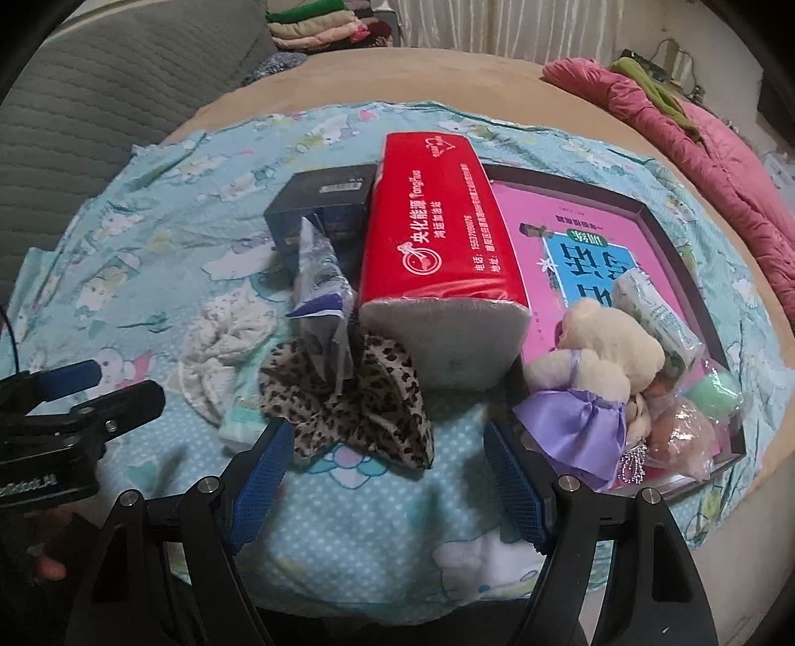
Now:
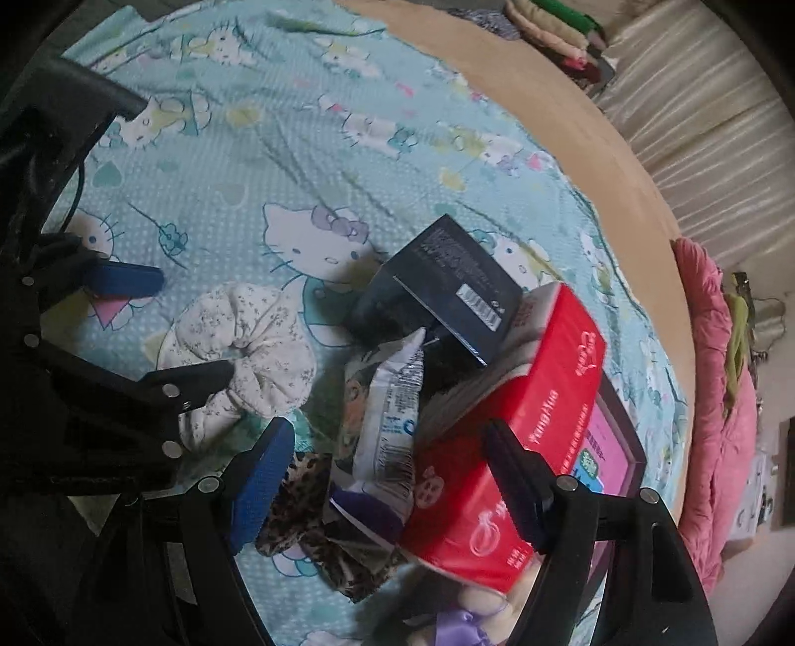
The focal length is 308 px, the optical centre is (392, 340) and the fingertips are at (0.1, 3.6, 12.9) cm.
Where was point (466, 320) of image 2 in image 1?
[337, 197]
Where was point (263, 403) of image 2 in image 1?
[243, 342]
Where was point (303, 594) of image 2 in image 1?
[386, 500]
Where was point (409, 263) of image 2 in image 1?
[280, 201]
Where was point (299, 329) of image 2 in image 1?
[254, 297]
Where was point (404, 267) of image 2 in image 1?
[278, 204]
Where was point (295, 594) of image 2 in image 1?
[378, 504]
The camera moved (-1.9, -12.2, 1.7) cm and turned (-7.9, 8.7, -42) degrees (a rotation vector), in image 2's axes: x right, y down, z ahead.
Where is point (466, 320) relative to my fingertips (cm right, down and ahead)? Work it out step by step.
Match in image 1: (337, 197)
Lens distortion: too large to triangulate
Depth by eye ≈ 15.8 cm
Right of the camera = (x - centre x) * depth / focal length = (466 - 392) * 15.8 / 308 = 3.8 cm
Down from the camera = (y - centre y) * depth / focal length = (320 - 340) * 15.8 / 308 = -1.0 cm
From the fingertips = (right, down, depth) - fingertips = (3.8, -1.0, 15.8) - (0.1, 3.6, 12.9) = (3.7, -4.6, 2.9) cm
Between the fingers? no
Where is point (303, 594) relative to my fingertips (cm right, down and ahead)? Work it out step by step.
Match in image 1: (386, 500)
Lens distortion: too large to triangulate
Depth by eye ≈ 13.6 cm
Right of the camera ≈ -5.5 cm
Down from the camera ≈ 15.8 cm
From the fingertips = (right, down, depth) - fingertips = (-5.5, 15.8, 13.6) - (0.1, 3.6, 12.9) = (-5.6, 12.2, 0.7) cm
Between the fingers? no
